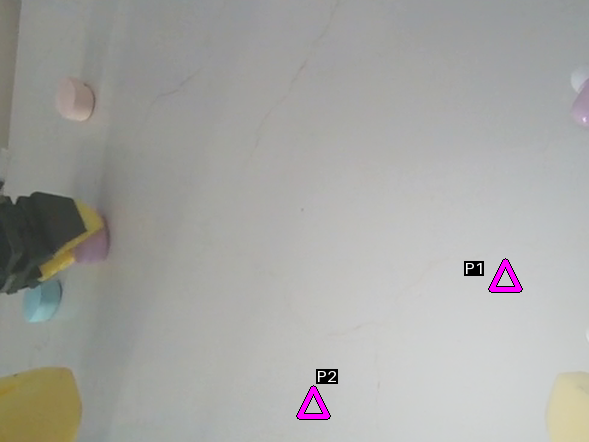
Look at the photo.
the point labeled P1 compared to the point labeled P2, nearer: The point labeled P1
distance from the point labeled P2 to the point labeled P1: 144 mm
